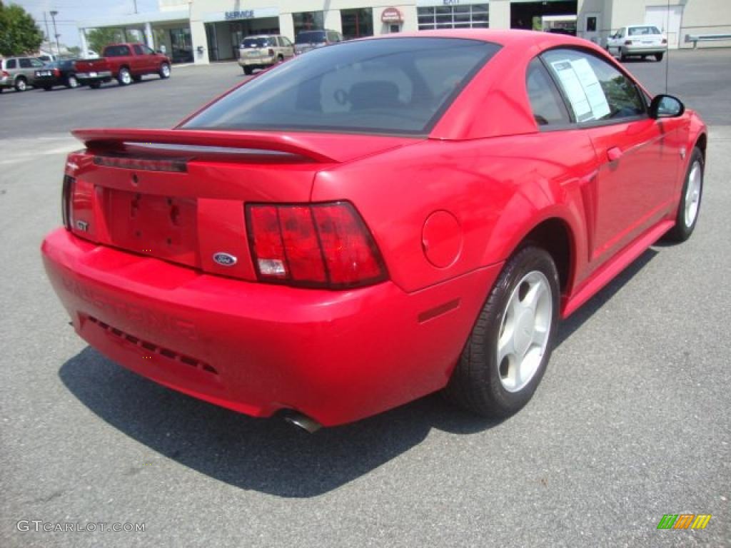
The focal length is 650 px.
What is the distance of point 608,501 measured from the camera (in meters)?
2.18

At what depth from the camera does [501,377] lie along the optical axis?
2637mm

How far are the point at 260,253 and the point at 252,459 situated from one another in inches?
35.8

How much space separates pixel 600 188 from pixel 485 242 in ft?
3.50

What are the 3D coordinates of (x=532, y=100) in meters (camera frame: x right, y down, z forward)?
(0.74, -0.76, 2.86)

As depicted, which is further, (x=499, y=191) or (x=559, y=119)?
(x=559, y=119)

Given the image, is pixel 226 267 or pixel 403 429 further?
pixel 403 429

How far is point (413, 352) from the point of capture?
2145 millimetres

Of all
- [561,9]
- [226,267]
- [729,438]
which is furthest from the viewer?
[561,9]

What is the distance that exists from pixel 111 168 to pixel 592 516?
2.09 metres

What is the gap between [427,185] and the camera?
2141 mm

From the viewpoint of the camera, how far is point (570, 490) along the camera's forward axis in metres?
2.25

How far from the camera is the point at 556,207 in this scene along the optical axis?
264cm

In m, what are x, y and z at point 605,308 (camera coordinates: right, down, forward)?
(1.41, 0.20, 3.80)

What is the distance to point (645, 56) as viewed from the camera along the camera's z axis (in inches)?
1257

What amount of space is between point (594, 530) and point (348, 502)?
2.65 ft

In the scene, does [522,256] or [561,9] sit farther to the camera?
[561,9]

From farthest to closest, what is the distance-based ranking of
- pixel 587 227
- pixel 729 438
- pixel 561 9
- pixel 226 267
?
pixel 561 9 → pixel 587 227 → pixel 729 438 → pixel 226 267

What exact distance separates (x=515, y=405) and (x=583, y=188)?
101cm

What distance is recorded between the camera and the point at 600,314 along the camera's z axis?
147 inches

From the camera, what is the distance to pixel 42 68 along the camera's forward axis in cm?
3303

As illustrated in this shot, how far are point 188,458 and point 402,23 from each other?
49.3 metres

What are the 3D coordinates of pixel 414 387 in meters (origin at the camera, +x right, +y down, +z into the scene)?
(0.17, 0.39, 2.25)
